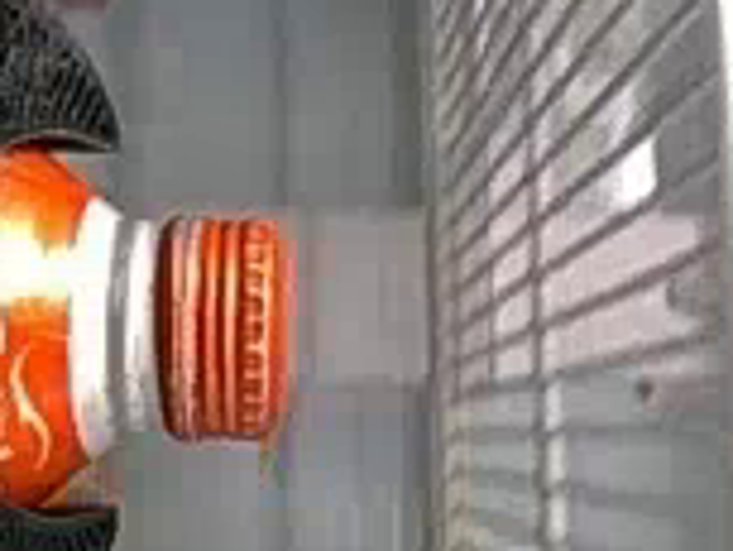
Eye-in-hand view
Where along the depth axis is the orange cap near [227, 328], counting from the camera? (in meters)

0.15 meters.

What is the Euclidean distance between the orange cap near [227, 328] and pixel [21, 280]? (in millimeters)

29 millimeters.

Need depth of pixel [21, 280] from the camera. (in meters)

0.15 meters.

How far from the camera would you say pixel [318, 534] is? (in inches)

20 inches.

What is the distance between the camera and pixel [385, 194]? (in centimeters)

54 centimeters.

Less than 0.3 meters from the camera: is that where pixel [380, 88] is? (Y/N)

N.

